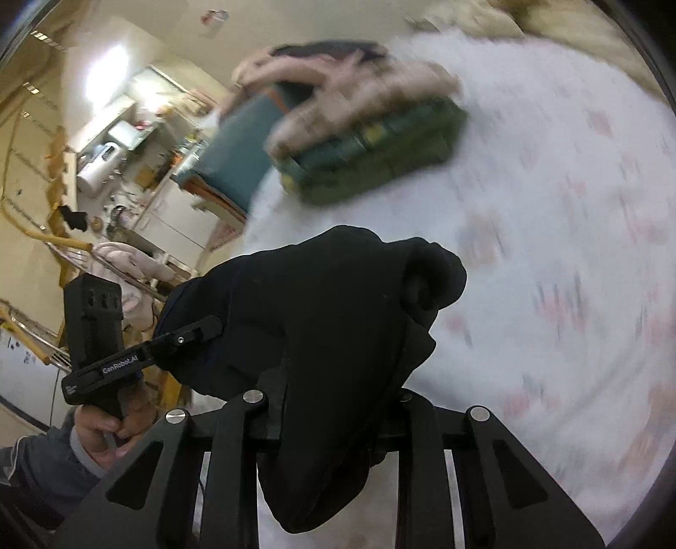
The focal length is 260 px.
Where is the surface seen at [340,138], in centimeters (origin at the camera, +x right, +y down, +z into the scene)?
(1.7, -20.7, 33.6)

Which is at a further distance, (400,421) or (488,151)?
(488,151)

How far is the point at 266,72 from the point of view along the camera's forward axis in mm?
658

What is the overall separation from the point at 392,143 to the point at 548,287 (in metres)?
0.270

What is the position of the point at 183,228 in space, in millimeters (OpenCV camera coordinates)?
(-1355, -498, 2128)

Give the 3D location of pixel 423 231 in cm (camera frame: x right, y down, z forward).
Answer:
(10.2, -5.4, 26.3)

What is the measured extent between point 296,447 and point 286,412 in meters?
0.012

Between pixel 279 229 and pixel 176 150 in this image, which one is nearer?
pixel 279 229

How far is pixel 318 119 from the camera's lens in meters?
0.316

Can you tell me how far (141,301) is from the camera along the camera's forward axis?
115.9 centimetres

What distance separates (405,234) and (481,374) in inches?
6.74

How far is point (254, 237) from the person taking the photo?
508 mm

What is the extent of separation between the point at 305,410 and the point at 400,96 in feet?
1.174

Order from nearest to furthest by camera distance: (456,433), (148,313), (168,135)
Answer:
(456,433), (148,313), (168,135)

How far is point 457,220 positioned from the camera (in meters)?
0.240

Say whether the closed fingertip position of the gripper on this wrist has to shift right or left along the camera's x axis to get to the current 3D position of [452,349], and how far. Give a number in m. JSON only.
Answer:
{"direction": "right", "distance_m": 0.096}

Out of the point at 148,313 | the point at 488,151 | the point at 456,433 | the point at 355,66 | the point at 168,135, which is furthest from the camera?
the point at 168,135

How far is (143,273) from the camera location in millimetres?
1179

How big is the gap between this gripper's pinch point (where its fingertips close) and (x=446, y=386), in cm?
10.7

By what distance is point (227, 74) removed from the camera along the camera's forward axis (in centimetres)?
110.9

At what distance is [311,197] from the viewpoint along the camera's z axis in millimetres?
411

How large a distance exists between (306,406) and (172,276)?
5.560 ft

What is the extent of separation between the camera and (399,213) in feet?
0.986

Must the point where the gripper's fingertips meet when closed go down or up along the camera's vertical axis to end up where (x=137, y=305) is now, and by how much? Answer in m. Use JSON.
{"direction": "down", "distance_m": 0.090}

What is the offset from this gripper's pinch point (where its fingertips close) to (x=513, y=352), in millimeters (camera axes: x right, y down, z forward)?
(133, 15, 20)

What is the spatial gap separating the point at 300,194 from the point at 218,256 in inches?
71.10

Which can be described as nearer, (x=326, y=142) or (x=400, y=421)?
(x=400, y=421)
